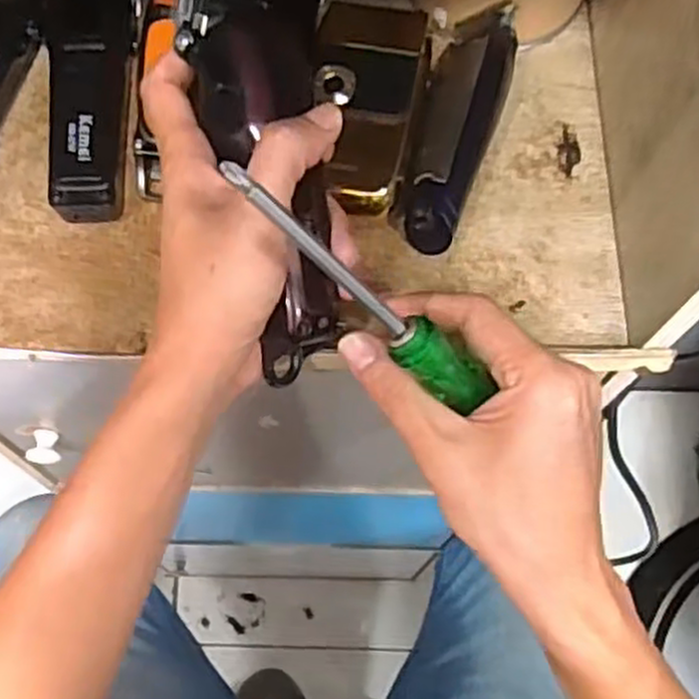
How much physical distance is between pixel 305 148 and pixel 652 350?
0.631 ft

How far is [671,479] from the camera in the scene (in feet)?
4.211

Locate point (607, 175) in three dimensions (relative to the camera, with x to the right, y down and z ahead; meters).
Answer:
(0.137, -0.091, 0.444)

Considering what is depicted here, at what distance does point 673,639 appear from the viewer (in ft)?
3.761

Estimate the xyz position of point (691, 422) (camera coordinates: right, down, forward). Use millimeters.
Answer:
(531, 120, 1268)

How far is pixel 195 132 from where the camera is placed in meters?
0.347

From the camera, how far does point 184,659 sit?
65.0 centimetres

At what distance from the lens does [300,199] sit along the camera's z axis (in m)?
0.345

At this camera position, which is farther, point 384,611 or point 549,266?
point 384,611

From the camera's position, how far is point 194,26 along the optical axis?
348 millimetres

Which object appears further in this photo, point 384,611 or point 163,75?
point 384,611

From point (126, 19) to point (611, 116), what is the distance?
26.7 cm

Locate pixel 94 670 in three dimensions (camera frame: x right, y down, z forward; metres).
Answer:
(-0.118, 0.148, 0.343)

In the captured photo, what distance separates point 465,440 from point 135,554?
15.6 centimetres

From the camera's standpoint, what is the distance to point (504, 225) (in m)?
0.431

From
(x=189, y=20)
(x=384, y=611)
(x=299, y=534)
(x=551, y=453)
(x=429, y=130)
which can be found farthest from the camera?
(x=384, y=611)

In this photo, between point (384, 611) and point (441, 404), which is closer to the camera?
point (441, 404)

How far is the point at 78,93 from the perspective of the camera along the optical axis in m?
0.409

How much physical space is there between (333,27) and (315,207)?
168 mm

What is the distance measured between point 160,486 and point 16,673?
10.0 cm

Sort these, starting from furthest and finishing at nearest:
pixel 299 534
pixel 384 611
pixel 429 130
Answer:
1. pixel 384 611
2. pixel 299 534
3. pixel 429 130

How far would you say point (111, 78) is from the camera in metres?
0.416

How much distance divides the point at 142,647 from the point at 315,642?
1.965 feet
